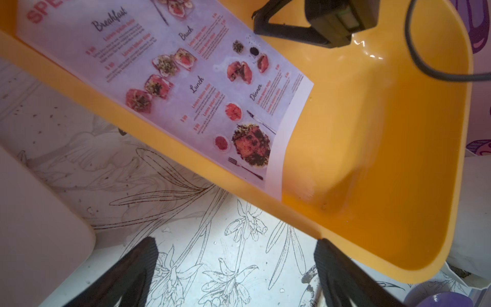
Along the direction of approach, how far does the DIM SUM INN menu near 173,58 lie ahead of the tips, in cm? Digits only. 10.0
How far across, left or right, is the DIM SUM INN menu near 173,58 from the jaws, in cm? left: 5.4
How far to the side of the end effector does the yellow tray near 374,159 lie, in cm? right: 15.1
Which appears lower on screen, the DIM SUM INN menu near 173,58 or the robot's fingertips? the robot's fingertips
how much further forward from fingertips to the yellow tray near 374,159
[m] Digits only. 0.102
